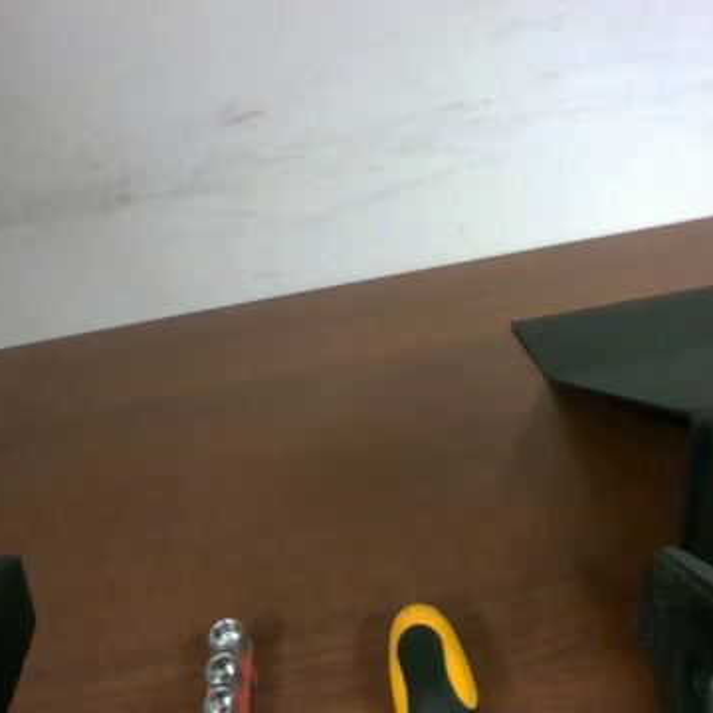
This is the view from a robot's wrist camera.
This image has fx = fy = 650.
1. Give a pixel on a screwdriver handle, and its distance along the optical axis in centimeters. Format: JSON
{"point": [430, 664], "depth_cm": 23.5}
